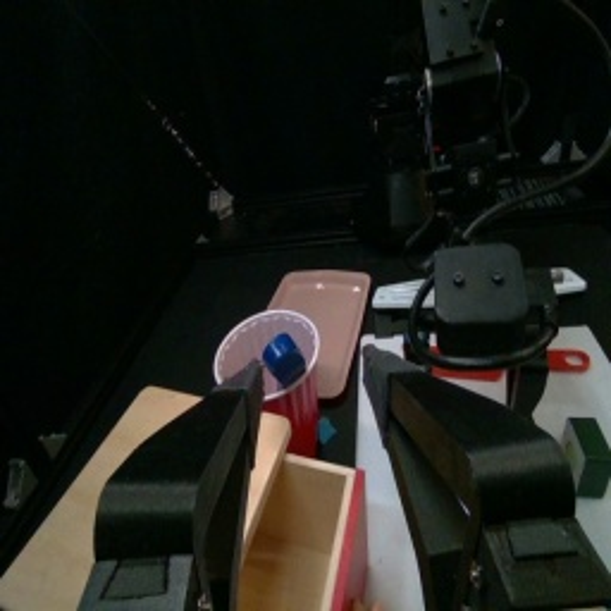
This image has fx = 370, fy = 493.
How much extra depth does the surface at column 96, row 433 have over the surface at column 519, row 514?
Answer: approx. 37 cm
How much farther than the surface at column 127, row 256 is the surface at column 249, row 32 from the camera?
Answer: approx. 18 cm
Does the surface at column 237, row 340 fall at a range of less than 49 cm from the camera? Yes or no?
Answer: yes
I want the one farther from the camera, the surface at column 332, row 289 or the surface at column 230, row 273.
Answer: the surface at column 230, row 273
